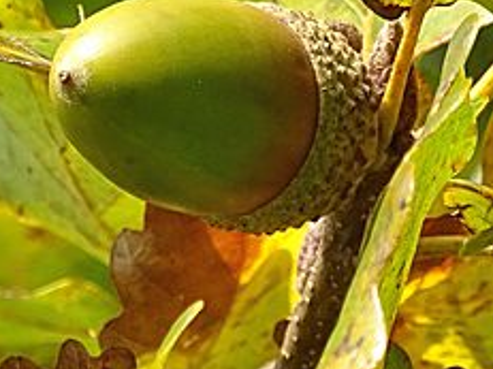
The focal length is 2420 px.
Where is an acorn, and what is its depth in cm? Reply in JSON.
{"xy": [220, 107], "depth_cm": 20.5}
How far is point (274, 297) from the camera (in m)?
0.25
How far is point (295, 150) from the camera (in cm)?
20.9
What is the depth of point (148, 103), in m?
0.20
